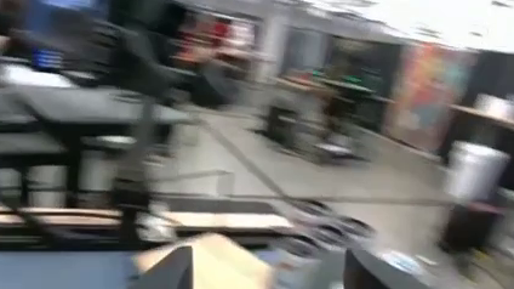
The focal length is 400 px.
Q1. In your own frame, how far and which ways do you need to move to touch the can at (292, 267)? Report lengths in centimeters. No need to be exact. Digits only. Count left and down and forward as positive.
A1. [-5, 18, 31]

